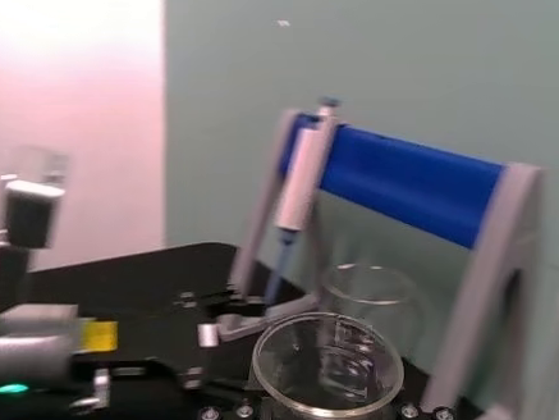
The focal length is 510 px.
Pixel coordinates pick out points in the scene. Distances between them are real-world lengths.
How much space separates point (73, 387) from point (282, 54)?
1.747 ft

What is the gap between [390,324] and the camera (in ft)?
1.632

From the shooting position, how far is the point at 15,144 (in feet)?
3.079

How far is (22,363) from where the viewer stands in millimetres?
328

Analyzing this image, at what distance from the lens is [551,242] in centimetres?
44.0

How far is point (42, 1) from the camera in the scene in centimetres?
89.4

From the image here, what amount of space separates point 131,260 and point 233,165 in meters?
0.235

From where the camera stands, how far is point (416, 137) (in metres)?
0.550

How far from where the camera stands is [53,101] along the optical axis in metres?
0.950

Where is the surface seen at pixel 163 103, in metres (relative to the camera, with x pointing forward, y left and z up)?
(1.071, 0.244, 0.225)

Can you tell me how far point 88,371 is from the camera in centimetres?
34.8

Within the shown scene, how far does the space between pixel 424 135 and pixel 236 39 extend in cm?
41.0

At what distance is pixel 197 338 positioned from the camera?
0.376 metres

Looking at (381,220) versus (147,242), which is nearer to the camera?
(381,220)

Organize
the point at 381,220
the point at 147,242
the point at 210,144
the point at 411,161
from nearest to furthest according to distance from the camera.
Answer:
the point at 411,161 → the point at 381,220 → the point at 210,144 → the point at 147,242

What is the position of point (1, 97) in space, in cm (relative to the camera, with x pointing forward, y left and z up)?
(90.4, 48.9, 19.8)

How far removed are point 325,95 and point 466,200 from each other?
12.46 inches

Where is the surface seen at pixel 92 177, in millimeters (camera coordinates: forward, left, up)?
(1034, 377, 66)

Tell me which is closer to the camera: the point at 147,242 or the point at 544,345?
the point at 544,345

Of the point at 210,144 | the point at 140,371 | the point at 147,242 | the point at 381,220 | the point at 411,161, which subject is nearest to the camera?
the point at 140,371

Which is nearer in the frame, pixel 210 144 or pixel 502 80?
pixel 502 80

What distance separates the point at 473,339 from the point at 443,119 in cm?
24.2

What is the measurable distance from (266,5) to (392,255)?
0.412 metres
